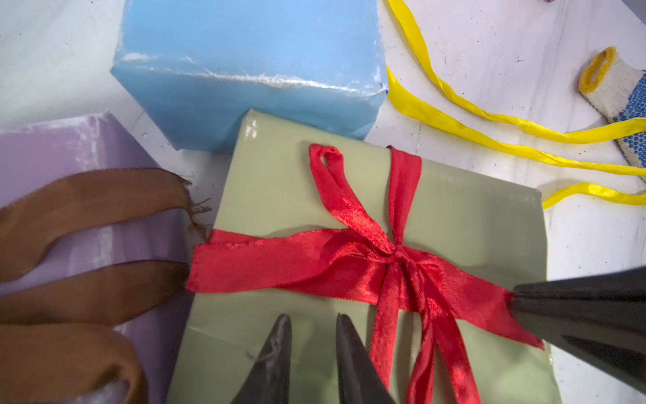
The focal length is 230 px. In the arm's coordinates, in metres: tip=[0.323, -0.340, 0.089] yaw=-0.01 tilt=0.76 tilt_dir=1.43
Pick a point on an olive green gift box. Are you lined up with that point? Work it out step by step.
Olive green gift box: pixel (280, 196)
Where the gripper would land, going straight down: (317, 326)
Error right in the picture ≈ -0.018 m
Error up in the picture ≈ 0.054 m
Picture right, in the arm's axes = (cos(yaw), sin(yaw)) = (cos(-0.01), sin(-0.01)) = (1.000, -0.010)
Picture up, in the arm's axes = (-sin(yaw), cos(yaw)) = (0.010, 1.000)
Move = error right × picture right + error up × picture up = -0.018 × (1.000, -0.010) + 0.054 × (0.010, 1.000) = (-0.017, 0.054) m
New position = tip + move = (0.323, -0.340) + (-0.017, 0.054) = (0.306, -0.286) m
Length of the move = √((-0.017)² + 0.054²) = 0.057 m
Lined up (within 0.02 m)? 0.057 ≥ 0.02, so no
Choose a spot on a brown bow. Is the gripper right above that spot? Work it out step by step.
Brown bow: pixel (87, 210)
Where the gripper would land, going straight down: (317, 326)
Error right in the picture ≈ -0.085 m
Error up in the picture ≈ 0.041 m
Picture right, in the arm's axes = (cos(yaw), sin(yaw)) = (cos(-0.01), sin(-0.01)) = (1.000, -0.010)
Picture up, in the arm's axes = (-sin(yaw), cos(yaw)) = (0.010, 1.000)
Move = error right × picture right + error up × picture up = -0.085 × (1.000, -0.010) + 0.041 × (0.010, 1.000) = (-0.085, 0.042) m
New position = tip + move = (0.323, -0.340) + (-0.085, 0.042) = (0.238, -0.298) m
Length of the move = √((-0.085)² + 0.042²) = 0.095 m
Lined up (within 0.02 m)? 0.095 ≥ 0.02, so no
